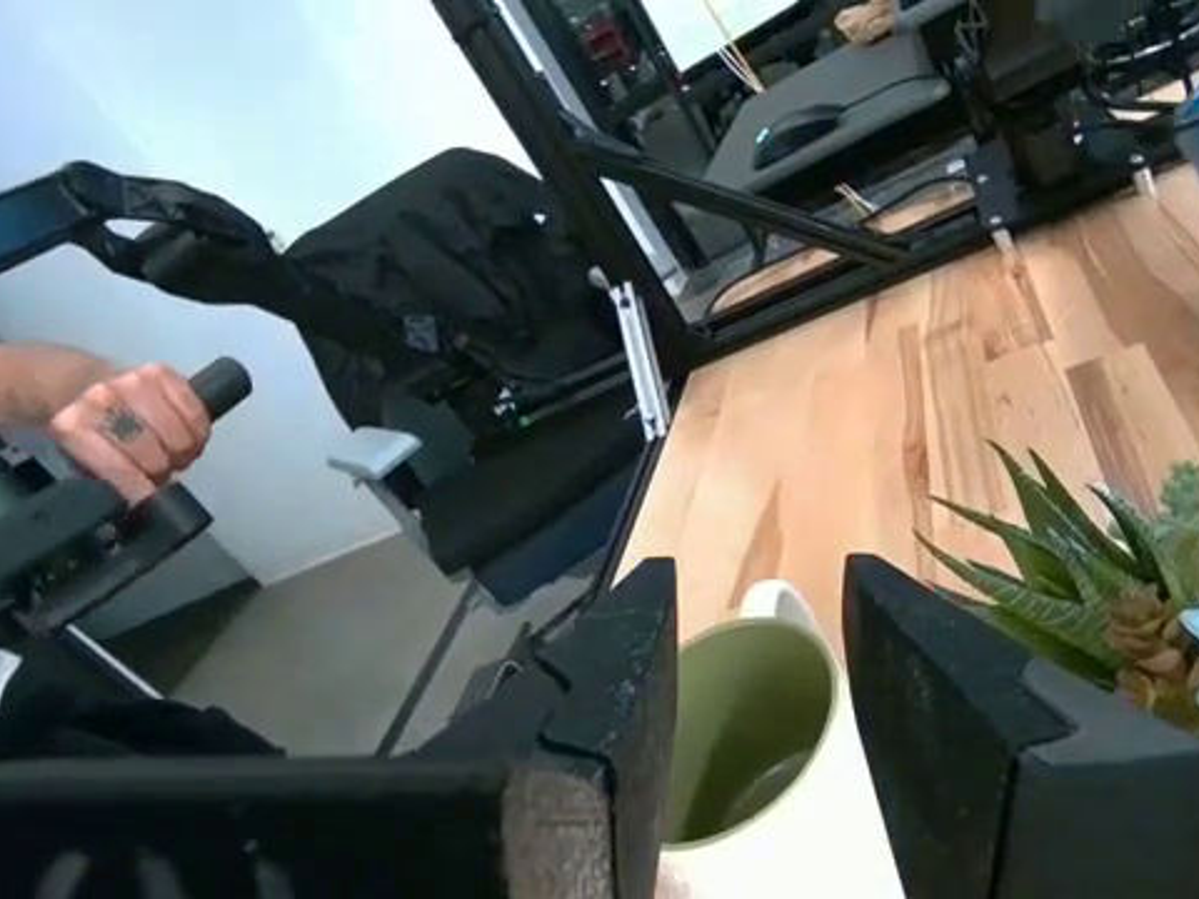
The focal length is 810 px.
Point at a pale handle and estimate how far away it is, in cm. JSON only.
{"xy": [770, 600], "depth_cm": 33.3}
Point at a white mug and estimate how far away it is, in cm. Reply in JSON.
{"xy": [770, 812], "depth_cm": 24.0}
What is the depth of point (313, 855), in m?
0.036
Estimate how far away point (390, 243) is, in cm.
156.9
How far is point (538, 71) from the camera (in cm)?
70.6
